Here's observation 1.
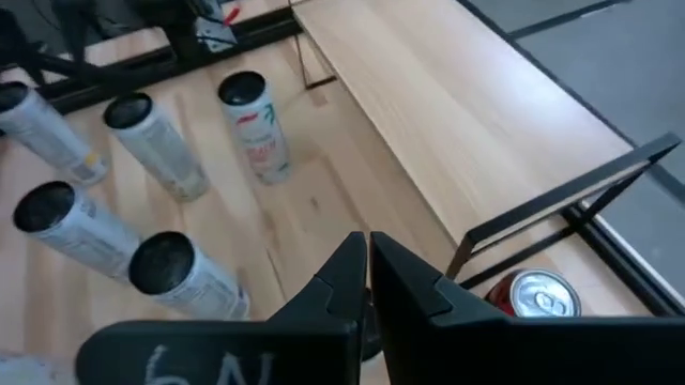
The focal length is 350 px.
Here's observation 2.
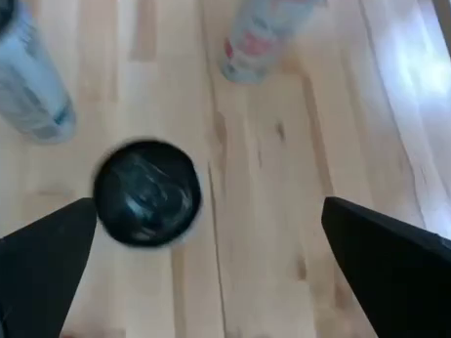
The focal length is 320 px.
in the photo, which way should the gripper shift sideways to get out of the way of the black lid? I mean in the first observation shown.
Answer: right
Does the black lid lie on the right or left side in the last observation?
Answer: left
